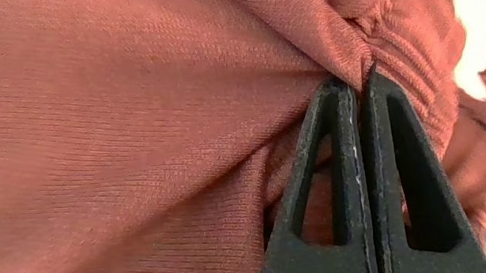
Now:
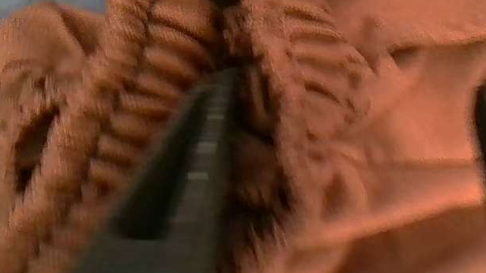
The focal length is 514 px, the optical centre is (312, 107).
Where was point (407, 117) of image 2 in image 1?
out of view
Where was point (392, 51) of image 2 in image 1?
out of view
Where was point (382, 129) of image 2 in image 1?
out of view
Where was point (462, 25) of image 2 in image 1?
out of view
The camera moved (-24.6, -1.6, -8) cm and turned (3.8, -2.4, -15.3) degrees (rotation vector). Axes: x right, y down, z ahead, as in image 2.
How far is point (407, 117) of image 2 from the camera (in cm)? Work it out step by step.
Same point in image 1: out of view, so can't triangulate
Estimated depth ~ 18.5 cm
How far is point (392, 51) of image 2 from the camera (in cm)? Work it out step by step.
Same point in image 1: out of view, so can't triangulate
Estimated depth ~ 18.3 cm
